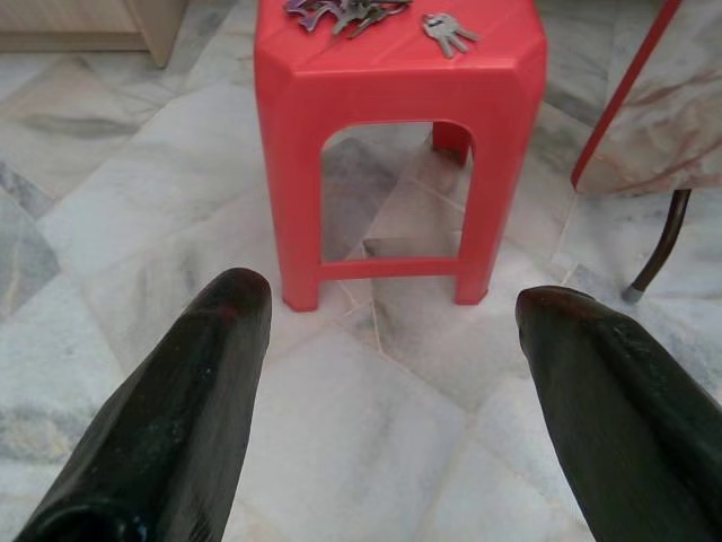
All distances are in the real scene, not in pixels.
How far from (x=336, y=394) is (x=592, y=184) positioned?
45.0 cm

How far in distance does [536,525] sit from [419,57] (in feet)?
1.95

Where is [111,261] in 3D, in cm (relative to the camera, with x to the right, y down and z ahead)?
(-43.9, -2.1, 80.1)

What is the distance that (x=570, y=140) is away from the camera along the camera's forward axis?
902mm

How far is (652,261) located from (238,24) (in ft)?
3.29

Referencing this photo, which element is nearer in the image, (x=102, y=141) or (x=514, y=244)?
(x=514, y=244)

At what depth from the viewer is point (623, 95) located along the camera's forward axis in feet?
1.43

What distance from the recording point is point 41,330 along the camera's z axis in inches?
29.28

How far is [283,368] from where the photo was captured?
0.71m

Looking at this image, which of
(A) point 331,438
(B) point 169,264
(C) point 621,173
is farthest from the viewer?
(B) point 169,264

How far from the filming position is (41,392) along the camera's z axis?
0.69m

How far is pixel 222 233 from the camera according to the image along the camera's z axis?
2.695 feet

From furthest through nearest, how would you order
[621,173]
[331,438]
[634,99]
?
1. [331,438]
2. [621,173]
3. [634,99]

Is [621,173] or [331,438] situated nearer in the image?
[621,173]

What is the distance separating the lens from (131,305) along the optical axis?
76.1 centimetres

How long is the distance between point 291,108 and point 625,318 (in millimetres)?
375

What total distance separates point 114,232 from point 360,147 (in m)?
0.48

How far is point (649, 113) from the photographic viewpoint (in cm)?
45.0

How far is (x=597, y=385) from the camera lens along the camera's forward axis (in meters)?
0.07

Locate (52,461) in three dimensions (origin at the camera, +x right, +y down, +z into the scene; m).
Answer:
(-0.438, 0.265, 0.647)

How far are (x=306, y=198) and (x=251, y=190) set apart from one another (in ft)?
1.26

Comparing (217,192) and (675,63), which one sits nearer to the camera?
(675,63)

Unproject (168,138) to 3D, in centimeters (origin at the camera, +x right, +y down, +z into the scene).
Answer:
(-38.9, -27.0, 91.8)
